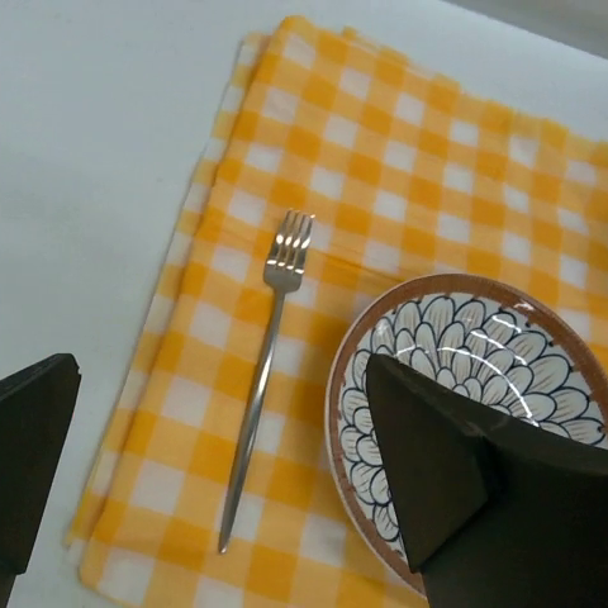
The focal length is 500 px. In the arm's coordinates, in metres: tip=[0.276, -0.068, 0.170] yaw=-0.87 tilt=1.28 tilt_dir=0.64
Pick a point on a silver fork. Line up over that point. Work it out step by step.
Silver fork: pixel (288, 252)
Going straight down, the gripper lands at: (190, 437)
Error right in the picture ≈ 0.064 m
Error up in the picture ≈ 0.127 m
Picture right, in the arm's axes = (cos(yaw), sin(yaw)) = (cos(-0.87), sin(-0.87)) = (0.645, -0.764)
Picture up, in the arm's axes = (-sin(yaw), cos(yaw)) = (0.764, 0.645)
Move = error right × picture right + error up × picture up = 0.064 × (0.645, -0.764) + 0.127 × (0.764, 0.645) = (0.138, 0.033) m
New position = tip + move = (0.276, -0.068) + (0.138, 0.033) = (0.414, -0.035) m
Length of the move = √(0.138² + 0.033²) = 0.142 m
Lined up to begin with (within 0.02 m)? 0.142 ≥ 0.02, so no
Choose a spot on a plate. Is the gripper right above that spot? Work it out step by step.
Plate: pixel (468, 329)
Going straight down, the gripper lands at: (190, 437)
Error right in the picture ≈ 0.190 m
Error up in the picture ≈ 0.075 m
Picture right, in the arm's axes = (cos(yaw), sin(yaw)) = (cos(-0.87), sin(-0.87)) = (0.645, -0.764)
Picture up, in the arm's axes = (-sin(yaw), cos(yaw)) = (0.764, 0.645)
Move = error right × picture right + error up × picture up = 0.190 × (0.645, -0.764) + 0.075 × (0.764, 0.645) = (0.180, -0.097) m
New position = tip + move = (0.276, -0.068) + (0.180, -0.097) = (0.456, -0.165) m
Length of the move = √(0.180² + (-0.097)²) = 0.204 m
Lined up (within 0.02 m)? 0.204 ≥ 0.02, so no
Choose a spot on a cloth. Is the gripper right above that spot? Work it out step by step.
Cloth: pixel (423, 177)
Going straight down, the gripper lands at: (190, 437)
Error right in the picture ≈ 0.177 m
Error up in the picture ≈ 0.204 m
Picture right, in the arm's axes = (cos(yaw), sin(yaw)) = (cos(-0.87), sin(-0.87)) = (0.645, -0.764)
Picture up, in the arm's axes = (-sin(yaw), cos(yaw)) = (0.764, 0.645)
Move = error right × picture right + error up × picture up = 0.177 × (0.645, -0.764) + 0.204 × (0.764, 0.645) = (0.270, -0.004) m
New position = tip + move = (0.276, -0.068) + (0.270, -0.004) = (0.546, -0.072) m
Length of the move = √(0.270² + (-0.004)²) = 0.270 m
Lined up (within 0.02 m)? 0.270 ≥ 0.02, so no
